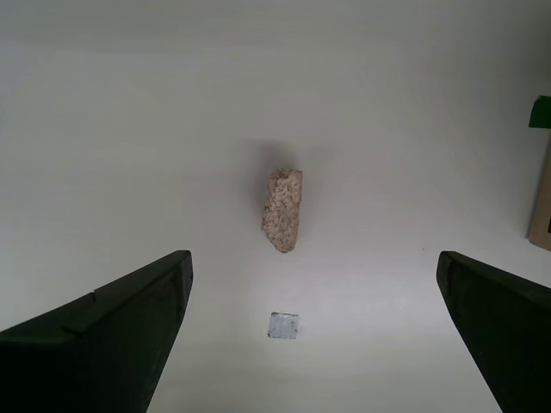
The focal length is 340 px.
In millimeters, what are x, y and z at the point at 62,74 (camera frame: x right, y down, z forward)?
(-156, -97, 240)

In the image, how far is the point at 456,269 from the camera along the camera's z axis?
0.315 feet

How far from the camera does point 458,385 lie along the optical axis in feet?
1.085

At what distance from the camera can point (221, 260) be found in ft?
0.924

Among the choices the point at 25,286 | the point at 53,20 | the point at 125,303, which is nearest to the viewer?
the point at 125,303

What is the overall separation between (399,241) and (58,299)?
0.288m

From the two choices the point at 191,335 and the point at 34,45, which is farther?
the point at 191,335

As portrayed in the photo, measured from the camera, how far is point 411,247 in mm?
294

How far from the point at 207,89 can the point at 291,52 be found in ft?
0.222

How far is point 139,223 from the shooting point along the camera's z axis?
26.9cm

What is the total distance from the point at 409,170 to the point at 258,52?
150mm

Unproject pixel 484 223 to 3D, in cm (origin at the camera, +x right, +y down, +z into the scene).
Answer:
(17.7, 1.1, 29.5)

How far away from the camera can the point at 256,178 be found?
10.56 inches

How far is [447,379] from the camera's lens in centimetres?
32.8

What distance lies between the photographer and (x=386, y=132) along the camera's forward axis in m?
0.269

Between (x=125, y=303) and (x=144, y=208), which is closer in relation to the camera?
(x=125, y=303)

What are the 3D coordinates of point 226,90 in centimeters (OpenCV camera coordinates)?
(-4.1, -8.9, 25.2)

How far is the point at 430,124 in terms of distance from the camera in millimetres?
271

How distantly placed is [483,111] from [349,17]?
0.430ft

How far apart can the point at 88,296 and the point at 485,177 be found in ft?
1.000

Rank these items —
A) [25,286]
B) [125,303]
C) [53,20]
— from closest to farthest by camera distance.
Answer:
[125,303]
[53,20]
[25,286]

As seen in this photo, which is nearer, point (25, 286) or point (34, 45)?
point (34, 45)

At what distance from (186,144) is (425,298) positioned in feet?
0.807
